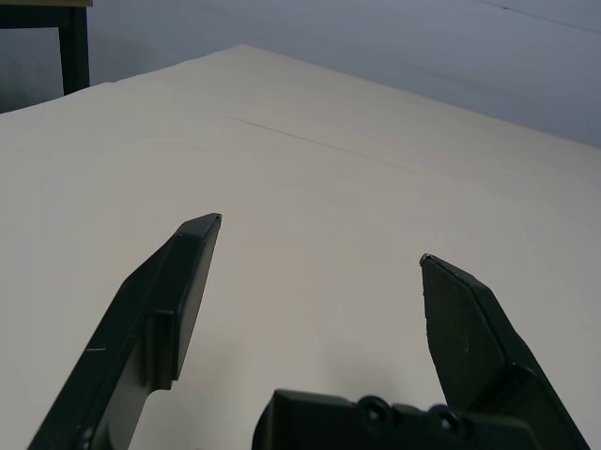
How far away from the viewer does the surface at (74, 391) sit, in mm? The surface at (74, 391) sits 59 millimetres from the camera.
